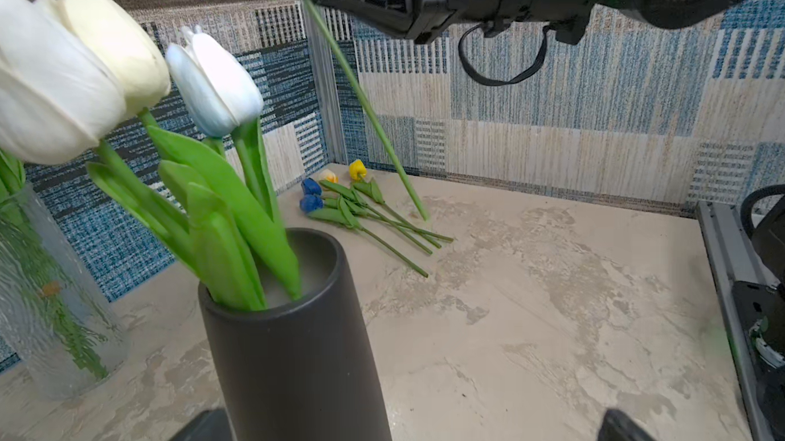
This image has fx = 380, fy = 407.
Input: Would you agree or disagree that, from the camera's view, the black vase is not on the gripper's left?
a) agree
b) disagree
Output: b
Input: If I draw an arrow from the gripper to the black vase, does it point right or left?
a) left
b) right
Output: a
